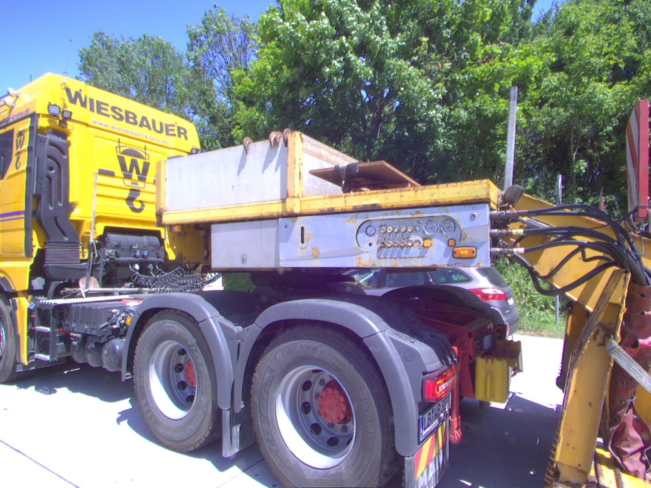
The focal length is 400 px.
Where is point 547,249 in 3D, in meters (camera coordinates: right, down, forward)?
(1.25, 0.03, 2.22)

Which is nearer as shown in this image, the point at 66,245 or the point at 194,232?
the point at 194,232

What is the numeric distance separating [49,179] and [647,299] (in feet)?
18.2

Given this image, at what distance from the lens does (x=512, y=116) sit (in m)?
2.27

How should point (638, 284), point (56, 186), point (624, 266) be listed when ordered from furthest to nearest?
point (56, 186)
point (624, 266)
point (638, 284)

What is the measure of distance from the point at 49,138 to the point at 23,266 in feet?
4.71

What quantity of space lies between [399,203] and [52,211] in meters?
4.42

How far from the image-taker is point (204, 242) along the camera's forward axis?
3464mm

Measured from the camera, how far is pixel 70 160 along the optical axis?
4.95 meters

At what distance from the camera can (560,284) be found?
2059mm

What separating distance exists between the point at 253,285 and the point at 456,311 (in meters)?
1.78

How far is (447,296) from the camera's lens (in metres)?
3.76

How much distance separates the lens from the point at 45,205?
4.68 m

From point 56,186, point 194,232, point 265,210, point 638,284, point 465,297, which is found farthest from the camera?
point 56,186

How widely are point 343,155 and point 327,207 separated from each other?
0.55m

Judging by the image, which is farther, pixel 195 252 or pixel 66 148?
pixel 66 148

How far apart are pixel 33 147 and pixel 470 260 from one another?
4.91 meters

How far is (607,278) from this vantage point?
1900 millimetres

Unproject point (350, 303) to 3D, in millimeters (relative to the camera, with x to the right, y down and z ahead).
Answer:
(262, 586, 4092)

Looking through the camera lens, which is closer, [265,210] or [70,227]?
[265,210]

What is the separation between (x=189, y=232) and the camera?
3282 millimetres

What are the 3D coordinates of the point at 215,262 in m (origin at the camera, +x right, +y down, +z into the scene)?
(-0.97, 0.16, 3.56)

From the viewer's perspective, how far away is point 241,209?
8.69ft
